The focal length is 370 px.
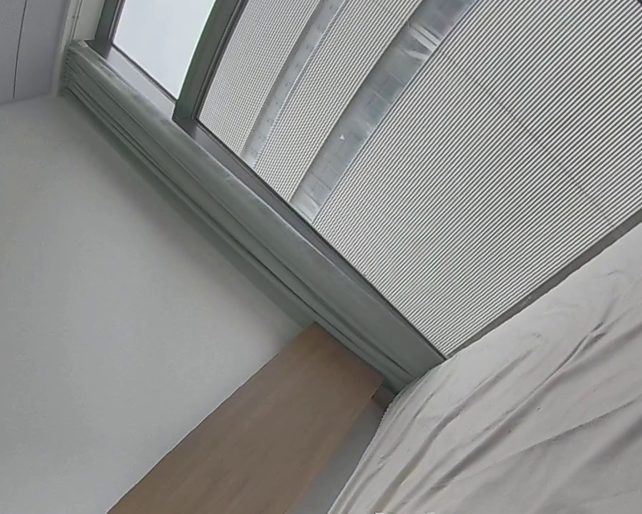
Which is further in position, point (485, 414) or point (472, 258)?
point (472, 258)

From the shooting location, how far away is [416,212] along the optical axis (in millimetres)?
1317

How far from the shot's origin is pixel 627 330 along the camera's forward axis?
1.592ft

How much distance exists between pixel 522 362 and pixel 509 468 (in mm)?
345

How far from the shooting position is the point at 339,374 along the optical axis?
1418 millimetres

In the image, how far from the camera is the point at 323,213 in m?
1.557

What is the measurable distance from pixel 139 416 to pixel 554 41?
5.456ft

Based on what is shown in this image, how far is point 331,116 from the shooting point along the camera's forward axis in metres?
1.398

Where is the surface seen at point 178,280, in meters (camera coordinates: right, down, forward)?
(-0.574, 0.079, 1.496)

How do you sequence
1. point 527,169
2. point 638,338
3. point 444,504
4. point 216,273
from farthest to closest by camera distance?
point 216,273
point 527,169
point 444,504
point 638,338

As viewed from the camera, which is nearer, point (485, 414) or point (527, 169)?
point (485, 414)

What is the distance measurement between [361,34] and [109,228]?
1.213 metres

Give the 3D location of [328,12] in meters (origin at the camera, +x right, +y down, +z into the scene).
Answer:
(-0.005, -0.877, 1.273)

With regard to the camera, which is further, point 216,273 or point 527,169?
point 216,273

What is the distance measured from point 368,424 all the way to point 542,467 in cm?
104.5

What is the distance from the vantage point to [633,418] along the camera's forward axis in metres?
0.324

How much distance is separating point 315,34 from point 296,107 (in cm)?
28.1

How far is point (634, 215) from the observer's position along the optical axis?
880 mm

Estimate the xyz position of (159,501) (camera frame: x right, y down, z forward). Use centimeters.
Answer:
(-48.0, 63.4, 85.8)

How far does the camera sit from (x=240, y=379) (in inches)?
51.30

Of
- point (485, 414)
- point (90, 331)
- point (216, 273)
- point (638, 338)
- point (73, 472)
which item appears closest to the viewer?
point (638, 338)

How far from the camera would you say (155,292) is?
141.6cm

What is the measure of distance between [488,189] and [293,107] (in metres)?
0.811
